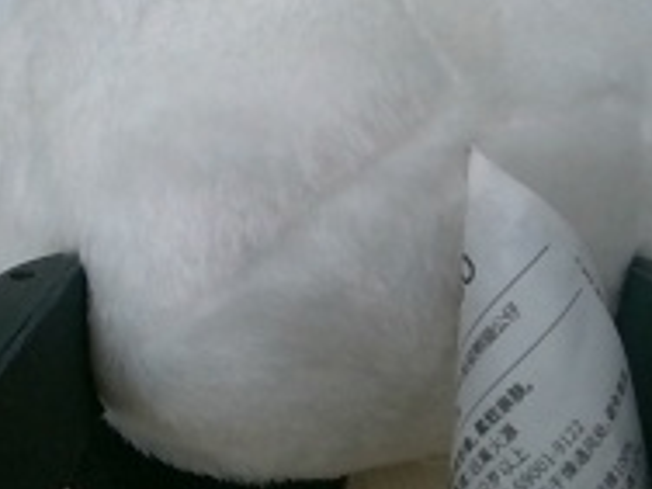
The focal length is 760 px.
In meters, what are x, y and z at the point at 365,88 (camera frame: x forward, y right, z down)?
(0.078, 0.004, -0.016)

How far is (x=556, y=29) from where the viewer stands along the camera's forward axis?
8.2 cm

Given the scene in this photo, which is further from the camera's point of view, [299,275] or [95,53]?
[95,53]

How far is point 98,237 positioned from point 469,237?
0.042 metres

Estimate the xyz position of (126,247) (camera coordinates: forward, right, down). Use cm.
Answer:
(8.2, -2.2, 0.0)

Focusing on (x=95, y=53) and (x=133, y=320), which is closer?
(x=133, y=320)

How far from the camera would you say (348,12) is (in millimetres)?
81

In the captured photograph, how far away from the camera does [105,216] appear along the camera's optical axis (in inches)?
3.33

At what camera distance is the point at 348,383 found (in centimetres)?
8.1

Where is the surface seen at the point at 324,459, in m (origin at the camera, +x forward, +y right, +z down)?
(0.093, 0.000, 0.027)

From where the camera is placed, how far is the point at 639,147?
8.2 centimetres

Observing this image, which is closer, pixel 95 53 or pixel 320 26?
pixel 320 26

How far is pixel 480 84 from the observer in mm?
78

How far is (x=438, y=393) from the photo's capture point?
0.084 m

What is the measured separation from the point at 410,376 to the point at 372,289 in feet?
0.037

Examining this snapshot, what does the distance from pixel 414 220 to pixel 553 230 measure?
13 millimetres

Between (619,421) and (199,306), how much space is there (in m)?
0.044

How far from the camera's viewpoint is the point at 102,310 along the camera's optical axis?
0.280 ft

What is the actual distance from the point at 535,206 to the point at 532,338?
0.013m

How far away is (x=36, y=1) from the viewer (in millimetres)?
117
